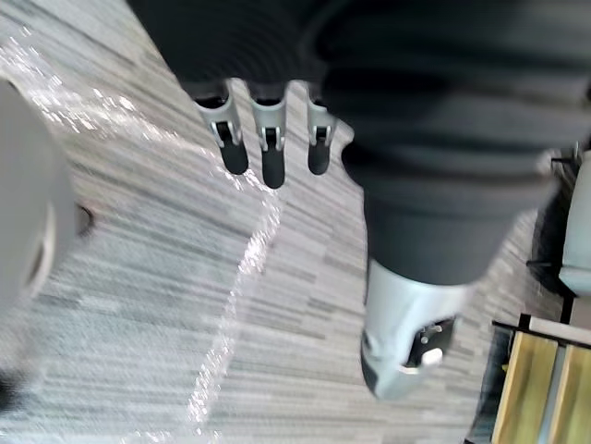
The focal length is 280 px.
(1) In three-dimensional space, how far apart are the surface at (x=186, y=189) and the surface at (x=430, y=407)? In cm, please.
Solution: around 105.7 centimetres
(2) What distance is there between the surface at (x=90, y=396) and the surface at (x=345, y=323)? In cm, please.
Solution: around 55.4 centimetres
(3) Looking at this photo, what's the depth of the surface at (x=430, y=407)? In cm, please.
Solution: around 97.1 centimetres
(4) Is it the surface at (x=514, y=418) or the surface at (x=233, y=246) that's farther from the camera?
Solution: the surface at (x=514, y=418)
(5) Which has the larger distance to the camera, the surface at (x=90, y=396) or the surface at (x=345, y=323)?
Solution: the surface at (x=345, y=323)
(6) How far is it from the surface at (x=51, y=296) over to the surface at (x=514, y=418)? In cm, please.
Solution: around 153.1 centimetres
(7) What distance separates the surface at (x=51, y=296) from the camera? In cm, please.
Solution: around 41.8 centimetres
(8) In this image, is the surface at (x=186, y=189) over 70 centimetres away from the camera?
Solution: nope
